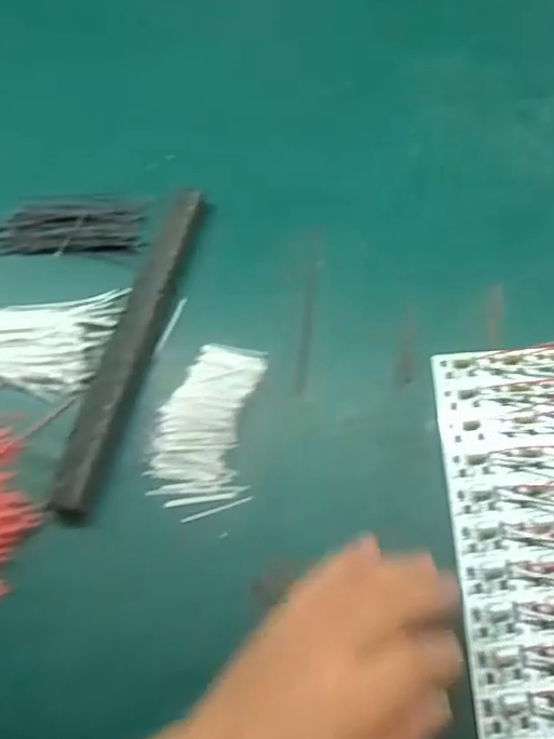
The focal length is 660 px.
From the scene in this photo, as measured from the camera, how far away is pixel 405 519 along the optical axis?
1.385ft

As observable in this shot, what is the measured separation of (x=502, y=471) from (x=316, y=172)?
1.007 ft

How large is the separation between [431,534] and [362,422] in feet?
0.271

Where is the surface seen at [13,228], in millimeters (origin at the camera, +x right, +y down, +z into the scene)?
(-188, -110, 535)

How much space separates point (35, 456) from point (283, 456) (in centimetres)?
14.6

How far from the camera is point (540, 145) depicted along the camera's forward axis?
0.525m

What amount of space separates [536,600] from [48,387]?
33.1cm

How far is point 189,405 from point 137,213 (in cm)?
17.2

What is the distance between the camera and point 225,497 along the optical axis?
17.25 inches

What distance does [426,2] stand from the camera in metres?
0.694

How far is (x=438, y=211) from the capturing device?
52.8 centimetres

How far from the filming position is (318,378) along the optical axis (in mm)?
461

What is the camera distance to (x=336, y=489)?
0.435 m

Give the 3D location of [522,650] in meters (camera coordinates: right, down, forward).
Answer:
(0.141, 0.157, 0.382)

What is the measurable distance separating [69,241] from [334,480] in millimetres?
260

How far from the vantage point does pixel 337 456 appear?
0.443 metres

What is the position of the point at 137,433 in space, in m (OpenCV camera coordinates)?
(-0.083, 0.036, 0.464)

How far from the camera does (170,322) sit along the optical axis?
1.604ft
